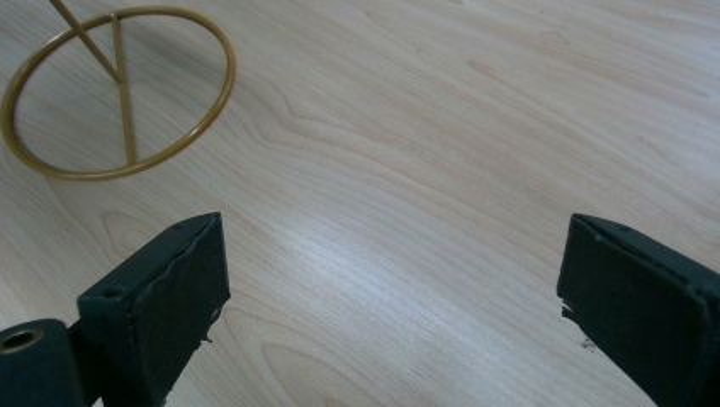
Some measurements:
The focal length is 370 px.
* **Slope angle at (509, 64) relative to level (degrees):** 0
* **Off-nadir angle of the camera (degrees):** 26
